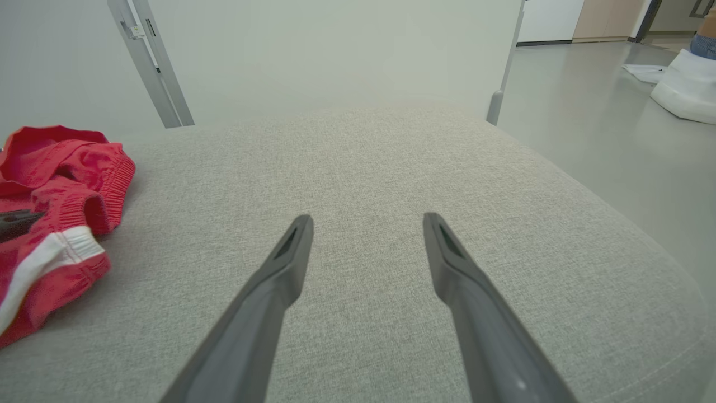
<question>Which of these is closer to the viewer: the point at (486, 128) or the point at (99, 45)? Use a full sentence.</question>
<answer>Comparing the point at (486, 128) and the point at (99, 45), the smaller distance from the camera belongs to the point at (486, 128).</answer>
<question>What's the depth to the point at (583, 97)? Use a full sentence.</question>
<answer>The distance between the lens and the point at (583, 97) is 165.4 centimetres.</answer>
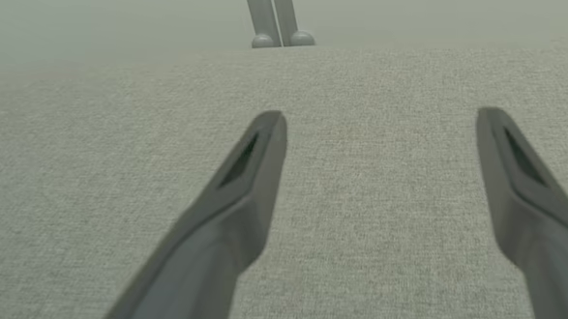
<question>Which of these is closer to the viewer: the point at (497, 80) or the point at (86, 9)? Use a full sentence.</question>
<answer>Comparing the point at (497, 80) and the point at (86, 9), the smaller distance from the camera belongs to the point at (497, 80).</answer>
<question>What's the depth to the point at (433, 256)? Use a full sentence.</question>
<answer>The distance between the lens and the point at (433, 256) is 23.6 centimetres.</answer>
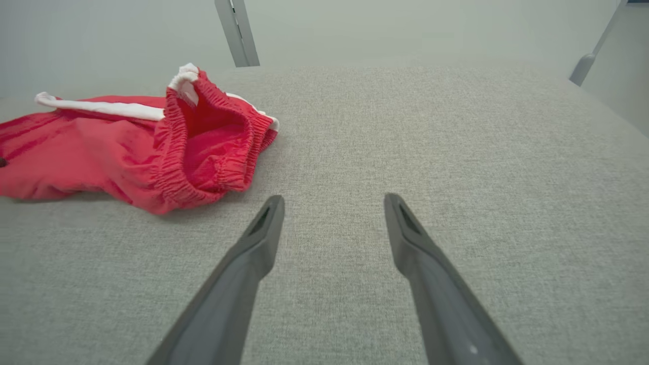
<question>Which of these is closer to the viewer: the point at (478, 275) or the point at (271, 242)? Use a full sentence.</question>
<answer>Comparing the point at (478, 275) and the point at (271, 242), the smaller distance from the camera belongs to the point at (271, 242).</answer>
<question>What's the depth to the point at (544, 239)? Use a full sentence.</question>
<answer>The distance between the lens and the point at (544, 239) is 16.0 centimetres.</answer>
